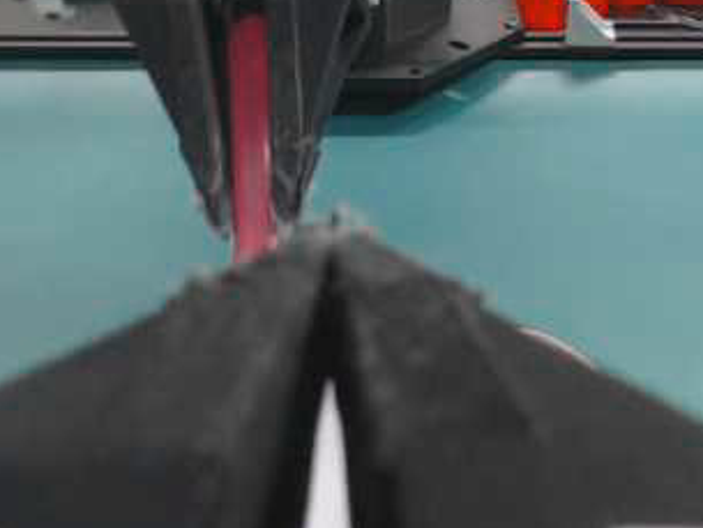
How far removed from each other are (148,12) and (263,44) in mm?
29

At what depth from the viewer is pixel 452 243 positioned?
650 millimetres

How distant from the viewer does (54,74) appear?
76.9cm

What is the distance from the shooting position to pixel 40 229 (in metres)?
0.65

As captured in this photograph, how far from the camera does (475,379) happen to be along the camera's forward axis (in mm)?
80

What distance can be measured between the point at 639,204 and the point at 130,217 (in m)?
0.23

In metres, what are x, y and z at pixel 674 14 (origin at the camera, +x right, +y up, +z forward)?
(0.185, 0.143, 0.841)

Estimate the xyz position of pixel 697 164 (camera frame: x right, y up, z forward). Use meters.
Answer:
(0.165, 0.047, 0.704)

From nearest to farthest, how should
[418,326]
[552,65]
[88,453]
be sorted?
[88,453]
[418,326]
[552,65]

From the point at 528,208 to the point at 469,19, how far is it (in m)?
0.16

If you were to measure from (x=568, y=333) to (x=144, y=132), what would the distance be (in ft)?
0.80

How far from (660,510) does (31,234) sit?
0.61 metres

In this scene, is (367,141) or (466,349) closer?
(466,349)

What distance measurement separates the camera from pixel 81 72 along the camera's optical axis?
0.77 meters

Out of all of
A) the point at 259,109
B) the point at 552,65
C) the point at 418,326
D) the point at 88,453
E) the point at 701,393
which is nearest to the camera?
the point at 88,453

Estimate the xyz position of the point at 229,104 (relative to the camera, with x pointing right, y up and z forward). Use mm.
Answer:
(-31, 40, 365)

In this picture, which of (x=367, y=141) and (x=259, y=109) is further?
(x=367, y=141)

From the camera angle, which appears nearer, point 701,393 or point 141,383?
point 141,383

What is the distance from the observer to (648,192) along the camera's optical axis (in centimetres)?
68.4

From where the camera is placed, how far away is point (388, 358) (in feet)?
0.28

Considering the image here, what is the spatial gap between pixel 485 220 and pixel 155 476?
1.979 feet

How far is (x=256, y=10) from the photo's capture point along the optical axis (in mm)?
367

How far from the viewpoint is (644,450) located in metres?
0.07
